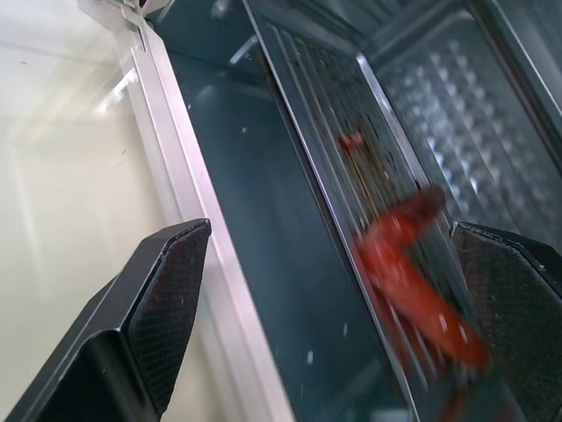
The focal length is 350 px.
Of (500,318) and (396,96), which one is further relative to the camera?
(396,96)

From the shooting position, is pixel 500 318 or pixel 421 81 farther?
pixel 421 81

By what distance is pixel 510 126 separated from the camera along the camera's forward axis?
10.75 inches

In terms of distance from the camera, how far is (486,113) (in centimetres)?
28.9

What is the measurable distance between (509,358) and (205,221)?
8.1cm

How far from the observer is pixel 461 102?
0.995ft

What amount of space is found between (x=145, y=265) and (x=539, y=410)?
8.5 cm

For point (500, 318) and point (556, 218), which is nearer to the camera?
point (500, 318)

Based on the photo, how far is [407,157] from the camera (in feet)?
1.048

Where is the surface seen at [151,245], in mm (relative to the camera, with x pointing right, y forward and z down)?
(-28, 78, 8)

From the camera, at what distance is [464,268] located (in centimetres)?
9.8

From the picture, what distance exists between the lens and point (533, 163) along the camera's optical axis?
276 mm

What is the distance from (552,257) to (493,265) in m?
0.012

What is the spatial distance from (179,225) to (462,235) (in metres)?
0.077

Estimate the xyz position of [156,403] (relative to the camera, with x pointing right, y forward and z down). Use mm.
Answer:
(-23, 66, 37)

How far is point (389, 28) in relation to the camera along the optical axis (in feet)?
1.067

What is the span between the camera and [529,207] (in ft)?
0.959
